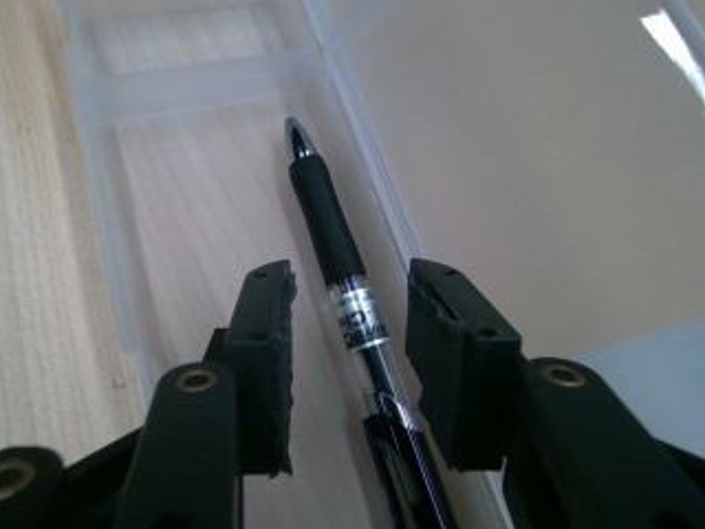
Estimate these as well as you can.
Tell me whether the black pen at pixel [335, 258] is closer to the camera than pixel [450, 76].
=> yes
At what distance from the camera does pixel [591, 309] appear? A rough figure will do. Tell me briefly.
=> From the lens, pixel [591, 309] is about 16 cm away.
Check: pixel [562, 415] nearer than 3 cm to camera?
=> no
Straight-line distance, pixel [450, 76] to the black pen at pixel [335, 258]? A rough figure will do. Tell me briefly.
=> The 3D distance between pixel [450, 76] and the black pen at pixel [335, 258] comes to 10 cm.
